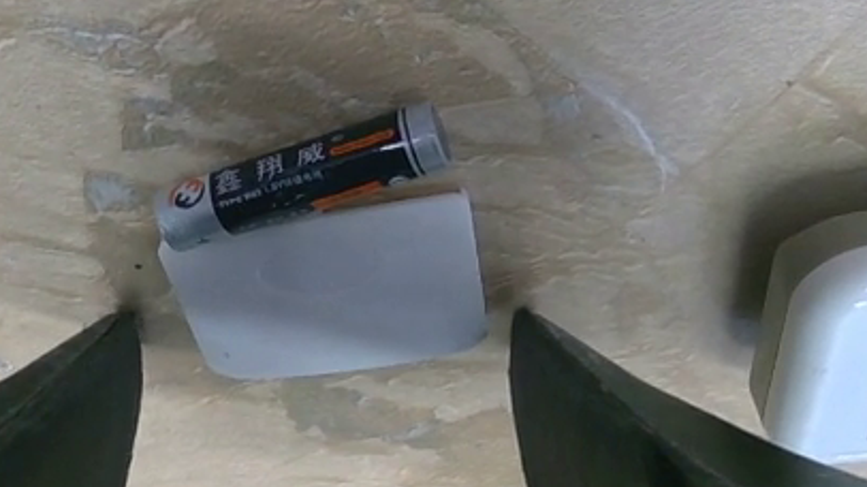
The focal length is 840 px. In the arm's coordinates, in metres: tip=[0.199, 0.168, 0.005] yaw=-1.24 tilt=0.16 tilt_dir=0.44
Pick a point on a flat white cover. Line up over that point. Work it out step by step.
Flat white cover: at (325, 278)
Where the gripper would land: (322, 329)
Error right in the picture ≈ 0.000 m
Error up in the picture ≈ 0.017 m
Picture right, in the arm's axes = (cos(yaw), sin(yaw)) = (cos(-1.24), sin(-1.24)) = (0.325, -0.946)
Picture up, in the arm's axes = (-sin(yaw), cos(yaw)) = (0.946, 0.325)
Move = error right × picture right + error up × picture up = 0.000 × (0.325, -0.946) + 0.017 × (0.946, 0.325) = (0.016, 0.006) m
New position = tip + move = (0.199, 0.168) + (0.016, 0.006) = (0.215, 0.174) m
Distance to move = √(0.016² + 0.006²) = 0.017 m
Lined up before moving (within 0.02 m)? 0.017 < 0.02, so yes
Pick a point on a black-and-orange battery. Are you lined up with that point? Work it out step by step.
Black-and-orange battery: at (304, 171)
Where the gripper would land: (322, 329)
Error right in the picture ≈ -0.002 m
Error up in the picture ≈ 0.041 m
Picture right, in the arm's axes = (cos(yaw), sin(yaw)) = (cos(-1.24), sin(-1.24)) = (0.325, -0.946)
Picture up, in the arm's axes = (-sin(yaw), cos(yaw)) = (0.946, 0.325)
Move = error right × picture right + error up × picture up = -0.002 × (0.325, -0.946) + 0.041 × (0.946, 0.325) = (0.038, 0.015) m
New position = tip + move = (0.199, 0.168) + (0.038, 0.015) = (0.237, 0.183) m
Distance to move = √(0.038² + 0.015²) = 0.041 m
Lined up (within 0.02 m)? 0.041 ≥ 0.02, so no
